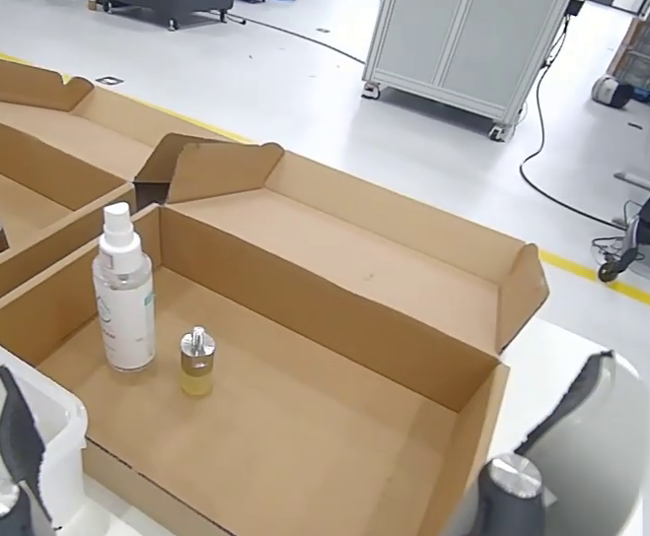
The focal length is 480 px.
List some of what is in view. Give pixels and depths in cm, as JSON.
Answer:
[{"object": "cardboard box", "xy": [352, 467], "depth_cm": 32.9}]

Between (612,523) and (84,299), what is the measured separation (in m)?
0.382

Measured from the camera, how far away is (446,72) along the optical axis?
96.33 inches

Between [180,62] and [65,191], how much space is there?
2.412 meters

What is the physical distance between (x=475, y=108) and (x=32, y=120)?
228.9cm

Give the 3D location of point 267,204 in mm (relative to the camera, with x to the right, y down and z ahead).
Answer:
(-68, -70, 533)

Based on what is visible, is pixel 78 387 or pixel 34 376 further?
pixel 78 387

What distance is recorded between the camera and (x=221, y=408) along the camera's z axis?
345 mm

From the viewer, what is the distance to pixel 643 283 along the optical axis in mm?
1742

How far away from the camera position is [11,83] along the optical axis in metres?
0.597

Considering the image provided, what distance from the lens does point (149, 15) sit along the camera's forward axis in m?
3.233

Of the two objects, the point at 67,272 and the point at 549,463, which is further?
the point at 67,272

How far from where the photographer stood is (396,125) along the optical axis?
245.2 centimetres

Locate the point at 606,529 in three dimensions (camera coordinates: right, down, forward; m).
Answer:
(0.051, 0.047, 0.081)

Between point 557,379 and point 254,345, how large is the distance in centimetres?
29.9

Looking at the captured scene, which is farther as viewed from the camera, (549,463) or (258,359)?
(258,359)

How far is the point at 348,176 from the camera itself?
59.5 centimetres

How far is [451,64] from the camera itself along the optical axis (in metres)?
2.427
